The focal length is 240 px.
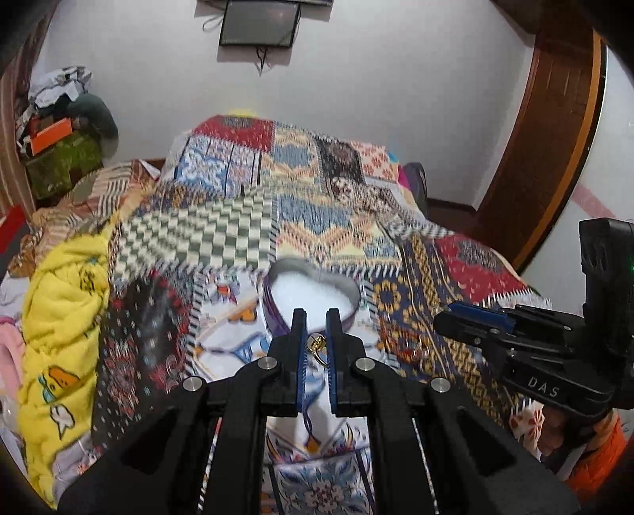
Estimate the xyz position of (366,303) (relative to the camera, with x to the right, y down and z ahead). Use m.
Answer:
(0.058, 0.058, 0.283)

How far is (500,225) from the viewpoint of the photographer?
5.297 ft

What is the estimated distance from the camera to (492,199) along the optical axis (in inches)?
67.17

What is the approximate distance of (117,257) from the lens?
25.8cm

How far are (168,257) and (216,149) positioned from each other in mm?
428

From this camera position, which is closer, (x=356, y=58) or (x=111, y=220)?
(x=111, y=220)

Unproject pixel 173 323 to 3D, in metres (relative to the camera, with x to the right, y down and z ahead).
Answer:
(-0.147, 0.069, 0.210)

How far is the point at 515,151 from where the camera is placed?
1.383 metres

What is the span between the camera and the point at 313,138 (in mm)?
750

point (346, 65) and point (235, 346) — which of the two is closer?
point (235, 346)

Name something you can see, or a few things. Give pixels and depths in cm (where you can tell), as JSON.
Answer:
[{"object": "small gold ring", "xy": [317, 345]}, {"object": "yellow printed blanket", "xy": [63, 317]}, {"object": "heart-shaped purple box", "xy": [313, 295], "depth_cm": 24.8}, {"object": "patchwork bedspread", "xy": [317, 222], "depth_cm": 33.5}, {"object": "wooden door", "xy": [551, 131]}]

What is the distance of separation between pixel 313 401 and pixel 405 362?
10.8 cm

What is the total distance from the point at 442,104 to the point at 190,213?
5.728ft

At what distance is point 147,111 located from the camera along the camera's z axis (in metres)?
0.995

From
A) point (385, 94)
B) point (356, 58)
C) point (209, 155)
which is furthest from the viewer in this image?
point (385, 94)

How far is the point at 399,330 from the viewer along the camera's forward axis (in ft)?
0.851

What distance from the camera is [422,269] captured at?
0.329 meters

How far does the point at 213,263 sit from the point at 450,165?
1981 millimetres
